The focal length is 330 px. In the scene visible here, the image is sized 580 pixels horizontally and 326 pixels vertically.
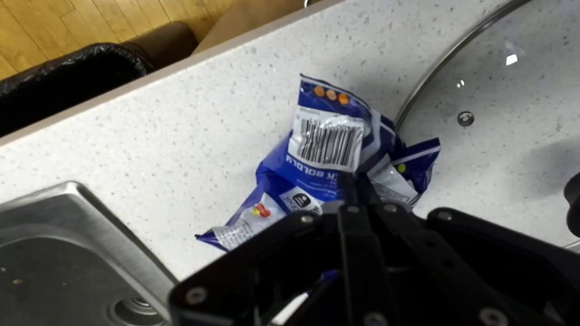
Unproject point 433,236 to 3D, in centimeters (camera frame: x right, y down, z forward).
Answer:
(4.2, 2.3, 10.0)

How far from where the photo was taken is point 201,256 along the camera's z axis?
1.017ft

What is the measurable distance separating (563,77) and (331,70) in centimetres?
16.3

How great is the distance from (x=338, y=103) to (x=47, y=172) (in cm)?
23.2

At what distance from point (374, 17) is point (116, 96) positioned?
0.178 meters

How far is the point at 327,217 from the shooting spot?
12.6 cm

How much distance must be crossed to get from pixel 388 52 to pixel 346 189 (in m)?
0.116

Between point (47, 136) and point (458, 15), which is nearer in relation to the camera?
point (458, 15)

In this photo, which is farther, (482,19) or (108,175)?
(108,175)

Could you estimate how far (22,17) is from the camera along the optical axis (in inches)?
38.02

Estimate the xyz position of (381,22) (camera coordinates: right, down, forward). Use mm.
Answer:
(55, -85, 207)

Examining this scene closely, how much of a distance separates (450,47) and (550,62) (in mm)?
73

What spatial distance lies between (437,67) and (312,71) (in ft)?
0.262

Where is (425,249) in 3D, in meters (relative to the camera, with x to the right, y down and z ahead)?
(0.037, 0.026, 0.094)

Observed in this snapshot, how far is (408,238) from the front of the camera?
10.0 cm

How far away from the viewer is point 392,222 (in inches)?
4.56

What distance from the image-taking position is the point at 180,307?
3.18 inches

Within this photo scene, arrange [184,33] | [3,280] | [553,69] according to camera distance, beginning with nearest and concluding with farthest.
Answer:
[553,69], [3,280], [184,33]

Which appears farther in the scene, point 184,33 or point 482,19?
point 184,33

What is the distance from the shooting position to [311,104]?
0.531 feet

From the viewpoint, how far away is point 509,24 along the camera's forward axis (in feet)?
0.690

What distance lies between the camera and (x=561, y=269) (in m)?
0.091

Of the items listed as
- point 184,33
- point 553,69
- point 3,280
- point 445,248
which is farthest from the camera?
point 184,33
